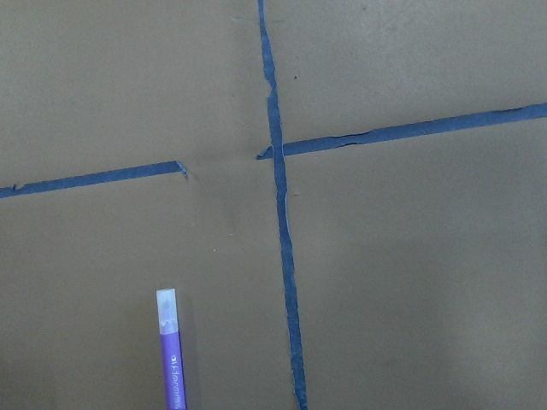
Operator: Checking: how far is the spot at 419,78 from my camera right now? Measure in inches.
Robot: 11.7
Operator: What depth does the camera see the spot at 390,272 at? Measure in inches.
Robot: 11.7
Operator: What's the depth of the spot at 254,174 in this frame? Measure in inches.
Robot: 12.9
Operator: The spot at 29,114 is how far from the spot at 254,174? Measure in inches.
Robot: 9.6
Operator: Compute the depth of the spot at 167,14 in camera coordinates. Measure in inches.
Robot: 14.0
